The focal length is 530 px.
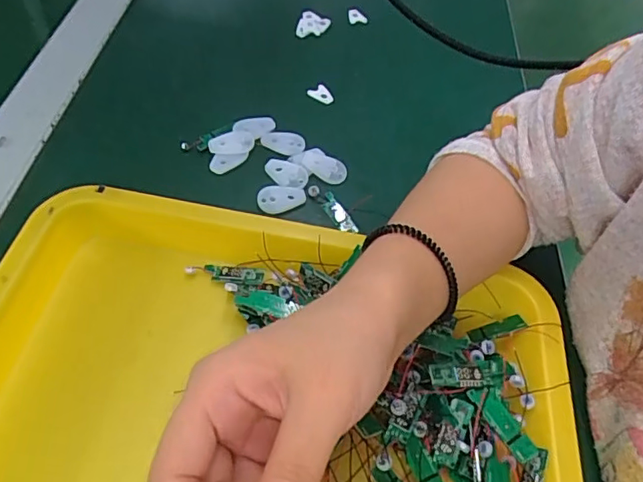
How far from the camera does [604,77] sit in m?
0.272

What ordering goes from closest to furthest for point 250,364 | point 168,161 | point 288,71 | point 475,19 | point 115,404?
point 250,364 → point 115,404 → point 168,161 → point 288,71 → point 475,19

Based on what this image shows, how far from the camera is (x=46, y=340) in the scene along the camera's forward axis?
0.977 feet

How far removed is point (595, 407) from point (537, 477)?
0.061m

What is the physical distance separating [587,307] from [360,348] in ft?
0.615

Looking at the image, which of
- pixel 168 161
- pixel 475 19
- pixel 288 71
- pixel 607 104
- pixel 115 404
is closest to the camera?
pixel 607 104

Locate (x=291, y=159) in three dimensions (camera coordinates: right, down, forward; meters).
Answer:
(-0.024, -0.065, 0.415)

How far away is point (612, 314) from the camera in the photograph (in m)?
0.294

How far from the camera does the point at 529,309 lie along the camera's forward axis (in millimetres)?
329

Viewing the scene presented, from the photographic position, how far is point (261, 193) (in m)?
0.387

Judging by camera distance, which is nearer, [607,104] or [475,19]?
[607,104]

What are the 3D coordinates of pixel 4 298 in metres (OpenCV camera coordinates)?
(-0.182, 0.033, 0.294)

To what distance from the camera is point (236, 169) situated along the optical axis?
408 millimetres

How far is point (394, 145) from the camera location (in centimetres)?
44.8

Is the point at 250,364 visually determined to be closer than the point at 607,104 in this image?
Yes

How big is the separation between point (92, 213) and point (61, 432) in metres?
0.137

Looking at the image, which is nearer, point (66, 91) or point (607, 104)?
point (607, 104)

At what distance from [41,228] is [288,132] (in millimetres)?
201

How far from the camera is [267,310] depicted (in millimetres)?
309

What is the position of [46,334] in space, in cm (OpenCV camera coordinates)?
(-16.0, 5.4, 30.0)

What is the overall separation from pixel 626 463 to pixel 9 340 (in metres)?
0.327

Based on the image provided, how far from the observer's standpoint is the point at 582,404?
12.31 inches

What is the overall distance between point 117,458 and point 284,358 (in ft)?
0.505
